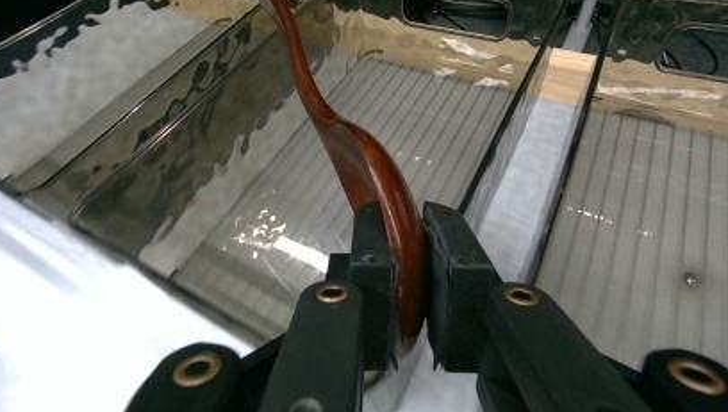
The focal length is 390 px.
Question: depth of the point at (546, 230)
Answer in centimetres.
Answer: 14.1 cm

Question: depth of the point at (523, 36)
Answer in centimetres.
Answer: 26.9 cm

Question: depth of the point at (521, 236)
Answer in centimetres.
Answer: 21.9 cm

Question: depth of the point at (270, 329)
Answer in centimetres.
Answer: 20.6 cm

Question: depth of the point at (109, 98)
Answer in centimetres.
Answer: 33.9 cm

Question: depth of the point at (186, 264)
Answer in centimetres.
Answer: 23.6 cm

